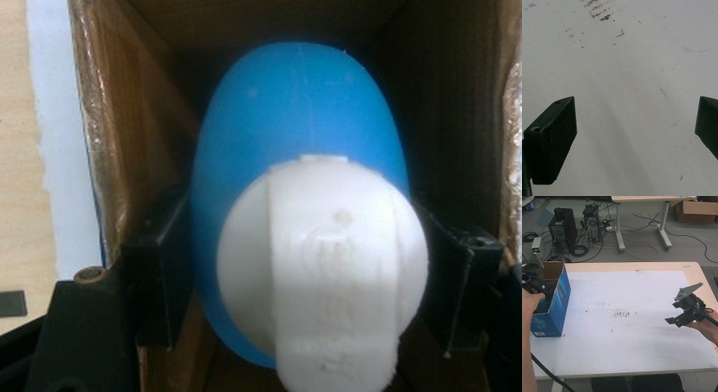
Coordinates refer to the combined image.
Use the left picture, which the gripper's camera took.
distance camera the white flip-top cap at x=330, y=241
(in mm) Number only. 57
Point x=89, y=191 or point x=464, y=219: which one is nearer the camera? point x=464, y=219
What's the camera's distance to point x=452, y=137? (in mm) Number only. 102
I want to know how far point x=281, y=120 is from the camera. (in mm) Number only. 79
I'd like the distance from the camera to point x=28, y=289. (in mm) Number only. 278
